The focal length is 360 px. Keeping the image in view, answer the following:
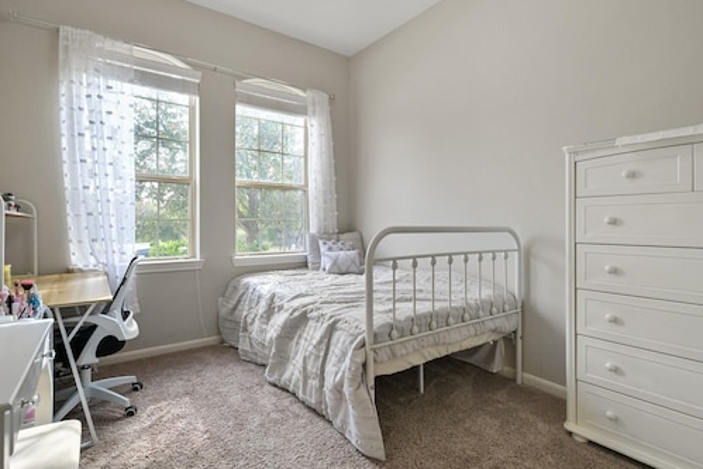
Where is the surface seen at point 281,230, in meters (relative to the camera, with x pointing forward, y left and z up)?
(3.49, 0.70, 0.05)

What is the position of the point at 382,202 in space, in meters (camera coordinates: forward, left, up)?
(3.50, -0.29, 0.33)

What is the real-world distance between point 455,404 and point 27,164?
3.05 metres

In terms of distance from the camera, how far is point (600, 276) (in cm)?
167

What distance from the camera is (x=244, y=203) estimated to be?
3242 mm

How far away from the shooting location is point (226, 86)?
2988mm

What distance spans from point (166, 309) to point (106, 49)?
76.9 inches

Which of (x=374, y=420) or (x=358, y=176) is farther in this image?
(x=358, y=176)

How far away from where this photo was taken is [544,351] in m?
2.31

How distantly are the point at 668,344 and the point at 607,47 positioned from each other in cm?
153

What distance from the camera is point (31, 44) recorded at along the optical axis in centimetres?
222

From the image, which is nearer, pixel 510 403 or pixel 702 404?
pixel 702 404

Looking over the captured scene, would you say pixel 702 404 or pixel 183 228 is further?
pixel 183 228

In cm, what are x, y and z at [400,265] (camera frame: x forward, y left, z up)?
(323, -42, -26)

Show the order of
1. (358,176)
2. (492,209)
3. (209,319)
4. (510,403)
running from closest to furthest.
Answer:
(510,403)
(492,209)
(209,319)
(358,176)

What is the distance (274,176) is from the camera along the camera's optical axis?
3.41m

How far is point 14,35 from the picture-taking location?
217 cm

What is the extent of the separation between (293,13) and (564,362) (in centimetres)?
324

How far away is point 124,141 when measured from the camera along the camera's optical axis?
2.50m

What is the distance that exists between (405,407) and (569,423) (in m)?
0.78

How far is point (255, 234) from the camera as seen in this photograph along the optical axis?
10.9ft

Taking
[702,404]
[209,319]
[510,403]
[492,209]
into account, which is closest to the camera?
[702,404]

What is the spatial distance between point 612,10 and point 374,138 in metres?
2.01
